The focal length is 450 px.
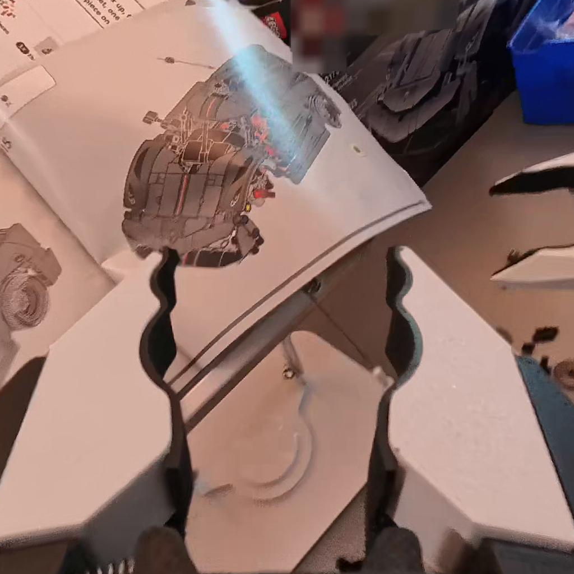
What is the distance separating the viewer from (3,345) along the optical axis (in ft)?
0.74

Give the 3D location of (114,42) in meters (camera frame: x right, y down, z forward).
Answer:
(-0.101, -0.141, 0.264)

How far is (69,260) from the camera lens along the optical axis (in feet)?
0.81

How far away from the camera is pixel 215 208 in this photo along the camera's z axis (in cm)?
24.2

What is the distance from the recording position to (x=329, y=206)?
25.0 cm

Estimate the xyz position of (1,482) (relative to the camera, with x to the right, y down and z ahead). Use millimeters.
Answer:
(-42, 29, 65)

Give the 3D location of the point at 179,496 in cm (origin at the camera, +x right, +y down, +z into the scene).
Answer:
(-1.8, 3.5, 7.5)

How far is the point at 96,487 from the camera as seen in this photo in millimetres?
65

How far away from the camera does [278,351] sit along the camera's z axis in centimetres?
47.1

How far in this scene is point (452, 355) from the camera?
0.295ft

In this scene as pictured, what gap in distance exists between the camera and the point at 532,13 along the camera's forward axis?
1.620ft

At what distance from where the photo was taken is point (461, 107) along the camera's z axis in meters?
0.54
